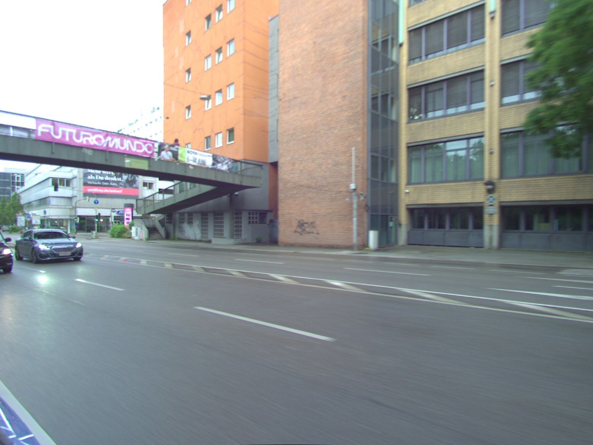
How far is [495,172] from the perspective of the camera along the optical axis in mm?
22381

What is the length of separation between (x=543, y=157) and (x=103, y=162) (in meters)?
24.3

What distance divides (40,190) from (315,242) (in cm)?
7606

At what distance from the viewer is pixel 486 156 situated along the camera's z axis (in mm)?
22729

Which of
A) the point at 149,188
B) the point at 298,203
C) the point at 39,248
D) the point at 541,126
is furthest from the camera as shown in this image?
the point at 149,188

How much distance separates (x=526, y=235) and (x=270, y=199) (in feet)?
66.5

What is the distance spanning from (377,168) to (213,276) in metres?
19.7

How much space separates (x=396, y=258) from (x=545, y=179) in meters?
10.1

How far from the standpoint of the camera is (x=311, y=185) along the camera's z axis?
84.7 feet

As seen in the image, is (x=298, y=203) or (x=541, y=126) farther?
(x=298, y=203)

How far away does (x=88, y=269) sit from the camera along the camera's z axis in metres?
13.4

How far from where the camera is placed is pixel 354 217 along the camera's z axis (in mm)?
22865

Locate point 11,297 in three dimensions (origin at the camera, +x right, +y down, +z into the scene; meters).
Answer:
(-6.27, 1.59, 8.02)

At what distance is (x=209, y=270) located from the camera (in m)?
12.4

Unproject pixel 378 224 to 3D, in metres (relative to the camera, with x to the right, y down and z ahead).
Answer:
(5.39, 0.12, 24.27)

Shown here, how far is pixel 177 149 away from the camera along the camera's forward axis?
22.5m

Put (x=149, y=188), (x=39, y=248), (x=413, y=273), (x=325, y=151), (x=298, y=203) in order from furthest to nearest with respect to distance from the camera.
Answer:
(x=149, y=188) > (x=298, y=203) > (x=325, y=151) > (x=39, y=248) > (x=413, y=273)

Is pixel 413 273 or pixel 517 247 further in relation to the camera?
pixel 517 247

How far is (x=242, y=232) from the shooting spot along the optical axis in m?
32.3

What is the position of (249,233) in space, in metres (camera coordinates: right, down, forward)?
(-4.18, 0.94, 32.64)

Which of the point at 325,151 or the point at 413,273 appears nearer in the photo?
the point at 413,273

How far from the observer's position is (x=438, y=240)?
25.0m

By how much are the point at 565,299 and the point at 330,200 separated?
18203 mm
